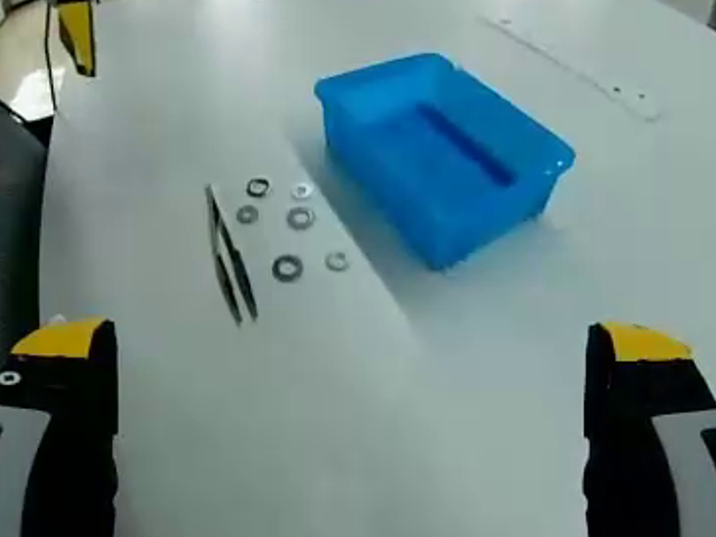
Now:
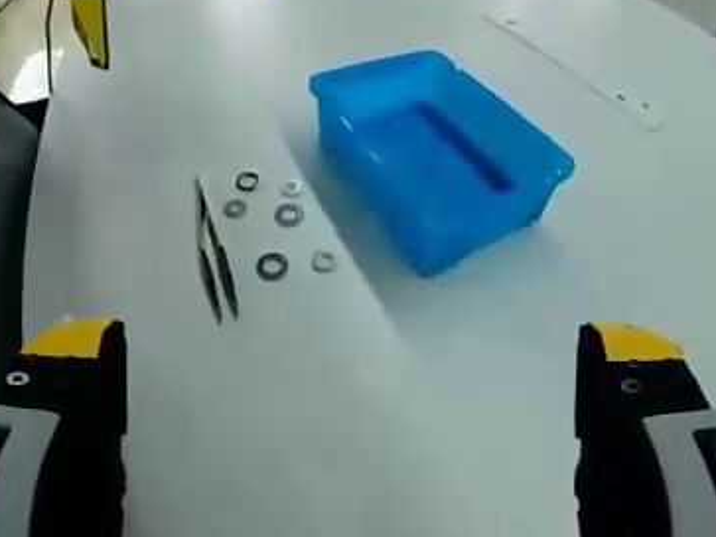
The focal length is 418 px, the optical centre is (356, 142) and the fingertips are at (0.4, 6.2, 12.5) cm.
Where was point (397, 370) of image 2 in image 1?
[407, 366]
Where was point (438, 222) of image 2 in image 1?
[446, 218]
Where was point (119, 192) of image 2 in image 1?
[129, 203]
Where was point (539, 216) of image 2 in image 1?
[543, 208]
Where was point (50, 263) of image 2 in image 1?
[64, 278]
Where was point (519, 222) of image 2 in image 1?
[524, 214]
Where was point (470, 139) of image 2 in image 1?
[472, 136]
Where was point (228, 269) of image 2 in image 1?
[244, 272]
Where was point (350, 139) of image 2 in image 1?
[356, 142]
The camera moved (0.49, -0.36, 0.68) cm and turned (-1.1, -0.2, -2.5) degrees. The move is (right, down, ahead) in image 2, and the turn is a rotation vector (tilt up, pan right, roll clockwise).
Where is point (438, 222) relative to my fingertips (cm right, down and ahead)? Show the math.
In image 1: (446, 218)
Lens distortion: small
With the camera's turn undone = (446, 218) rotated by (1.1, 0.2, 2.5) degrees = (444, 214)
Disparity in y = 214 − 222 = -8 px, too small to triangulate
Depth by eye ≈ 20.8 cm
Right of the camera ≈ 4.2 cm
Down from the camera ≈ 4.1 cm
Offset = (right, down, depth) − fingertips = (4.2, 4.1, 20.8) − (0.4, 6.2, 12.5) = (3.8, -2.1, 8.3) cm
Between the fingers? no
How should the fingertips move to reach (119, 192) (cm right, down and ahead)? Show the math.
In image 1: (129, 203)
Lens distortion: too large to triangulate
Depth by eye ≈ 27.9 cm
Right of the camera ≈ -18.0 cm
Down from the camera ≈ 3.8 cm
Offset = (right, down, depth) − fingertips = (-18.0, 3.8, 27.9) − (0.4, 6.2, 12.5) = (-18.4, -2.4, 15.4) cm
Between the fingers? no
